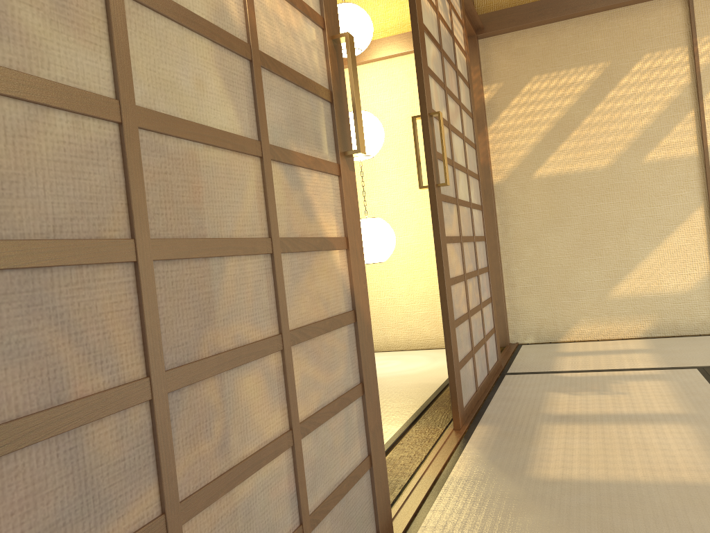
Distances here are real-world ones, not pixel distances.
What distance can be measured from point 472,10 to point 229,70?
3.36m

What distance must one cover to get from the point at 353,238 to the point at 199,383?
2.36ft

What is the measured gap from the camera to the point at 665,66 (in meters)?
4.07

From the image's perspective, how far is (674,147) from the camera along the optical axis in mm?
4067

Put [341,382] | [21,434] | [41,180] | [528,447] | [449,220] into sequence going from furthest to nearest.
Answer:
[449,220]
[528,447]
[341,382]
[41,180]
[21,434]

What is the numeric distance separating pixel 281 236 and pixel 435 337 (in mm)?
3597

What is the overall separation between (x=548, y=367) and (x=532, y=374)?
189 millimetres

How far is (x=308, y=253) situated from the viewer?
51.5 inches

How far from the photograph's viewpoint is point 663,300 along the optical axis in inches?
163

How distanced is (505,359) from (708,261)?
150 cm

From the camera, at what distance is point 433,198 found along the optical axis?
2483mm

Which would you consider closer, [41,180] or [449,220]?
[41,180]

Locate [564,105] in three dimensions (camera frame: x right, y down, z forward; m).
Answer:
(1.46, -1.12, 4.29)

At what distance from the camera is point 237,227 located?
1.05 meters

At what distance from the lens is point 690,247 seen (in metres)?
4.06

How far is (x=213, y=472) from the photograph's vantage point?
919 millimetres

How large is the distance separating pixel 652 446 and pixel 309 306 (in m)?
1.42

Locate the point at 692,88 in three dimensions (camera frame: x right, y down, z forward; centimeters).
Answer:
(220, -116, 402)

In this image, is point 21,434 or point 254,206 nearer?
point 21,434

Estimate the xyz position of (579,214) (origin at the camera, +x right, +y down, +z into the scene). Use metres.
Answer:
(1.57, -0.36, 4.29)

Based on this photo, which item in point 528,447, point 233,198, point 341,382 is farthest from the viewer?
point 528,447

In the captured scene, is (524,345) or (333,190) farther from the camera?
(524,345)

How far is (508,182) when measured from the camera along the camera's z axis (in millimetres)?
4453
